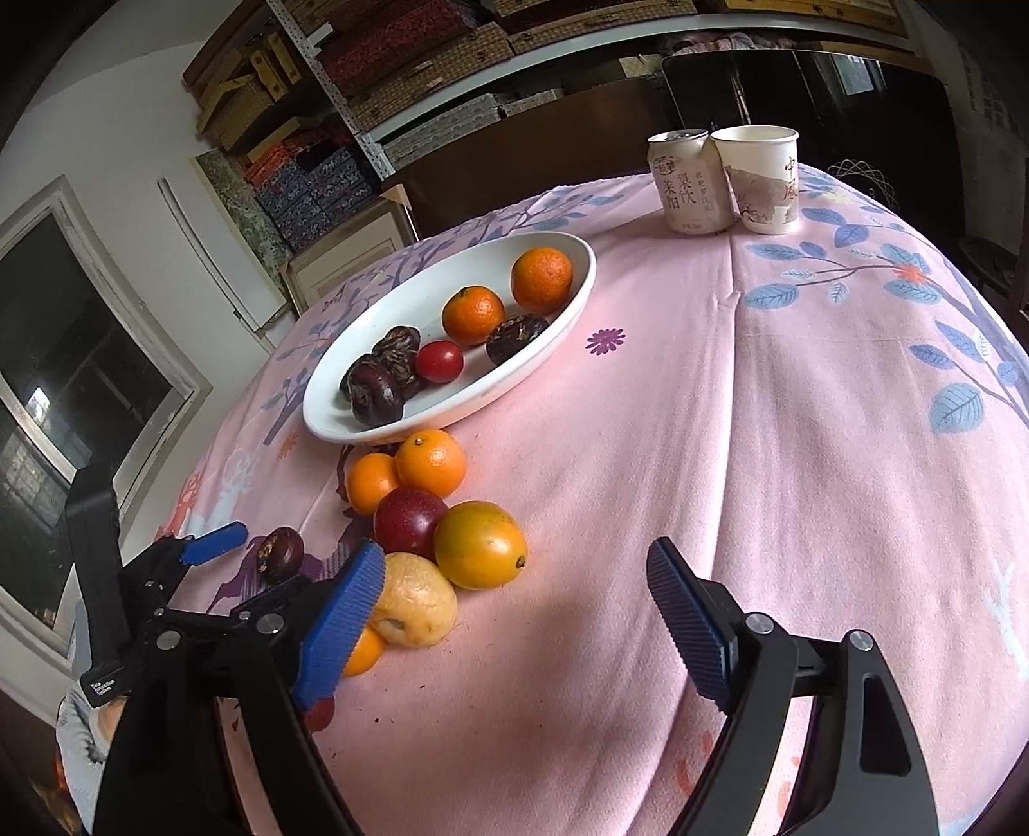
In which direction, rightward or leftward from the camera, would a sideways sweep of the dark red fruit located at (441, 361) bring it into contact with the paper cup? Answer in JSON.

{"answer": "rightward"}

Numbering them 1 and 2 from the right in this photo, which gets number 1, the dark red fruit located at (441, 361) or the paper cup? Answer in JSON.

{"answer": "the paper cup"}

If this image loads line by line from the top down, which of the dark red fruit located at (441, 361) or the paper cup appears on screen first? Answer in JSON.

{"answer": "the paper cup"}

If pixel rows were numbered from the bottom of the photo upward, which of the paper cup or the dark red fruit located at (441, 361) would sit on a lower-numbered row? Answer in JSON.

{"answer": "the dark red fruit"}

